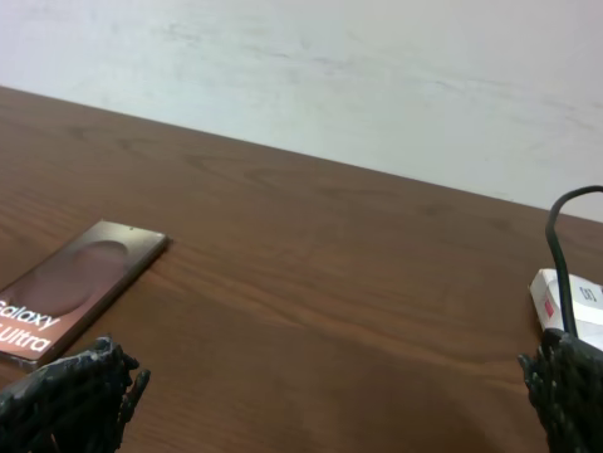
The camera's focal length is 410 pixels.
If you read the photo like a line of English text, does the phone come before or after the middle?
before

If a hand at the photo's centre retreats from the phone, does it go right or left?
right

